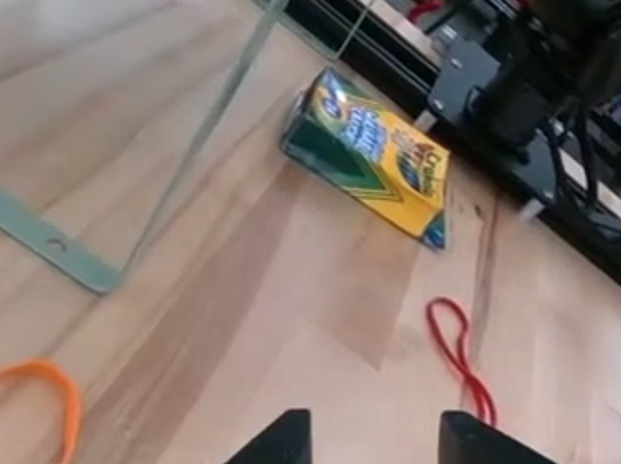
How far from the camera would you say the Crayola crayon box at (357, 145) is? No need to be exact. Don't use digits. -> thirty-eight centimetres
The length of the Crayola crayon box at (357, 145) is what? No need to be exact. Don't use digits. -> ten centimetres
